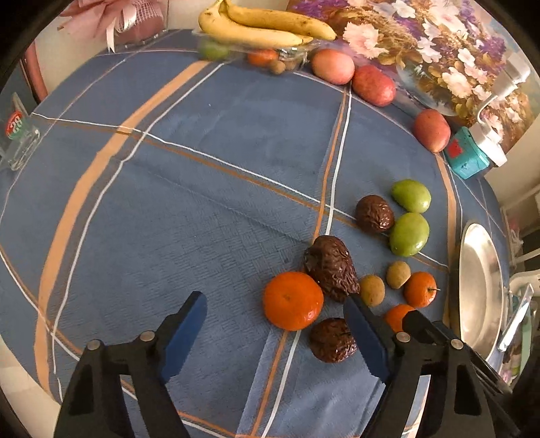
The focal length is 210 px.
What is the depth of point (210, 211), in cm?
15.6
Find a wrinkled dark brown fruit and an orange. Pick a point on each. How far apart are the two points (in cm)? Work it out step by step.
Wrinkled dark brown fruit: at (332, 344), depth ~ 12.0 cm
Orange: at (293, 298), depth ~ 12.1 cm
Offset across the image ~ 4.4 cm
Depth offset = 12.1 - 12.0 = 0.1 cm
Total distance = sqrt(offset across the image**2 + depth offset**2) = sqrt(4.4**2 + 0.1**2) = 4.4 cm
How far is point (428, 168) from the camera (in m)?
0.24
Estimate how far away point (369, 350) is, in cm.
7.4
